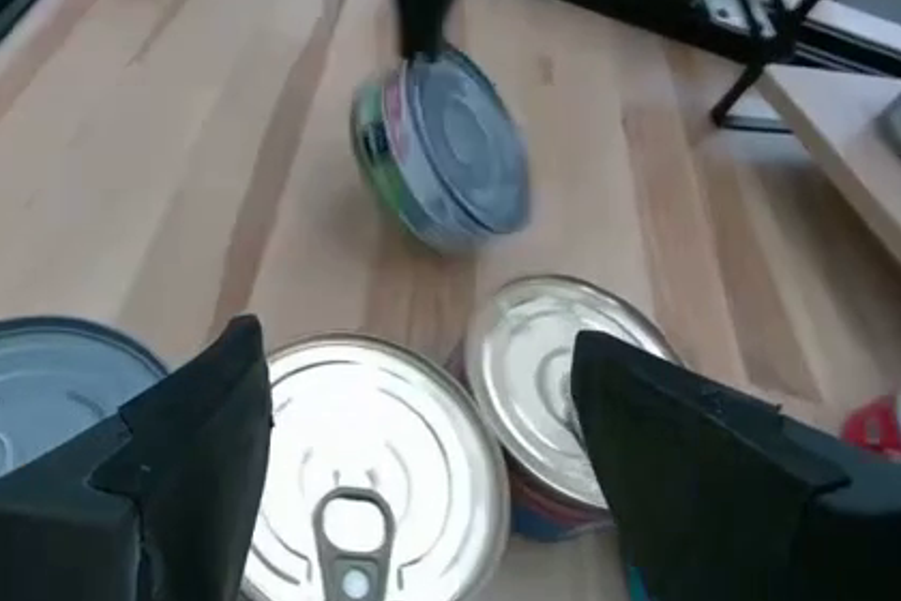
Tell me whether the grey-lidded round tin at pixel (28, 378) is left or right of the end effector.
Should be left.

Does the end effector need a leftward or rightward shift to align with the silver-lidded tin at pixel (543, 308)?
Right for the silver-lidded tin at pixel (543, 308).

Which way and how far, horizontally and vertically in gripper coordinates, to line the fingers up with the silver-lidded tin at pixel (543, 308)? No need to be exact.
It's 2 inches to the right and 2 inches down in the gripper's frame.

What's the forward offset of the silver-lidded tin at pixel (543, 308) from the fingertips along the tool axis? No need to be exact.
Still 5 inches.

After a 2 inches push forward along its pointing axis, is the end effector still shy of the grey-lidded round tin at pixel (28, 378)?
Yes

